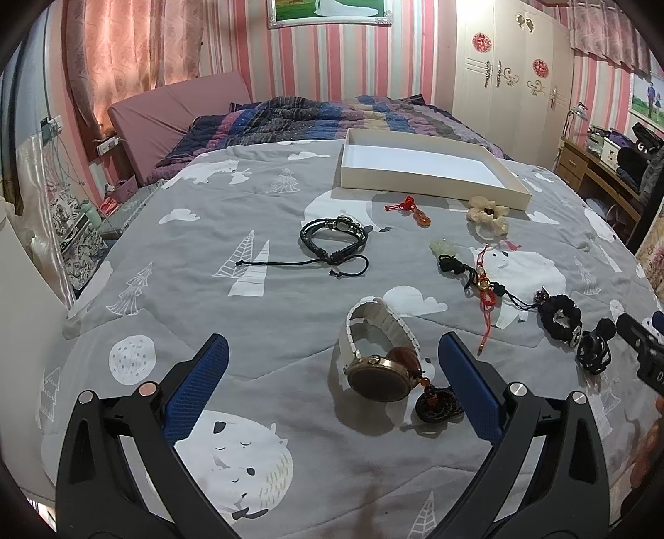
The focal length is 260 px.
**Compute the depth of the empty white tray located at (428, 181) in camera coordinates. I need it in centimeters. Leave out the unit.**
34.1

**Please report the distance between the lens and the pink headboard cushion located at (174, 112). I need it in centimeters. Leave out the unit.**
133.1

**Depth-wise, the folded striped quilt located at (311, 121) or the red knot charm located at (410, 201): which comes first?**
red knot charm

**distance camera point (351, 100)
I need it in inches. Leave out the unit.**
89.1

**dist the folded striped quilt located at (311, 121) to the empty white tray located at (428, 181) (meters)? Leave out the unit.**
1.488

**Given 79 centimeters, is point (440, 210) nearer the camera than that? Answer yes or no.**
Yes.

